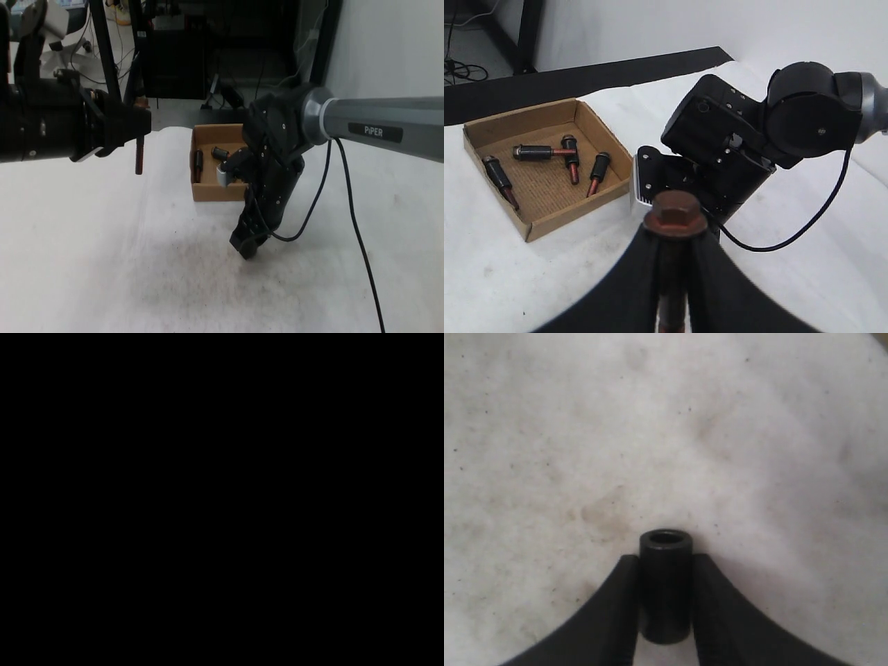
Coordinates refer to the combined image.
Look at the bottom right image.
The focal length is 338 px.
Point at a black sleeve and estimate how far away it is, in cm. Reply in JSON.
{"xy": [666, 597], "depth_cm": 10.6}
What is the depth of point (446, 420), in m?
0.13
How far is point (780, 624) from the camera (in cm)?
11.9
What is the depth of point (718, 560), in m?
0.12
